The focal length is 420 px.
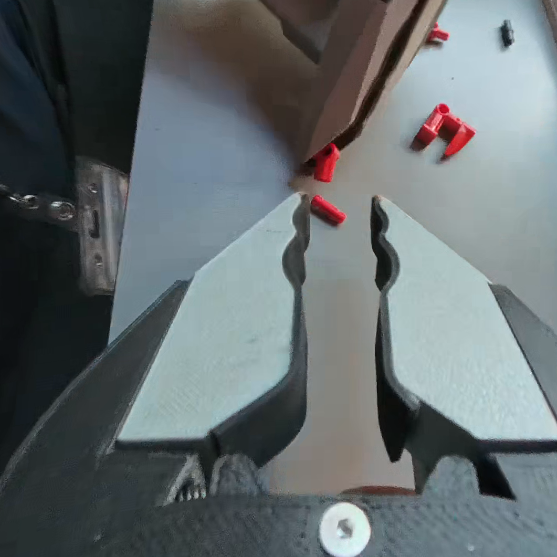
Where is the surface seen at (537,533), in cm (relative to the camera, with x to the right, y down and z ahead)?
(3.1, 3.0, 4.8)

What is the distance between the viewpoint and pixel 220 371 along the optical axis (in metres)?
0.078

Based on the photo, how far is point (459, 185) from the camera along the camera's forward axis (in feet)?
0.615

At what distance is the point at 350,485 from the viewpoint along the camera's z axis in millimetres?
147

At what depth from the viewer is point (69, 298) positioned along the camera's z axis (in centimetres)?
22.4

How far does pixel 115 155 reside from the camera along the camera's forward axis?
25.7 cm

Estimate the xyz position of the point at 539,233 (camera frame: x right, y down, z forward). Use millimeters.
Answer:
(127, -22, 186)

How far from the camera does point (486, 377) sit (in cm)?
7.1

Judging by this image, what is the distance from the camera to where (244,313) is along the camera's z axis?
0.090m

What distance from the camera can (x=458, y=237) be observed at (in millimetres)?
179

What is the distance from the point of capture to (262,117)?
0.183 meters

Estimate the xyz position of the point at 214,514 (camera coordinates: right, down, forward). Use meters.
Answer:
(-0.007, 0.028, 0.056)
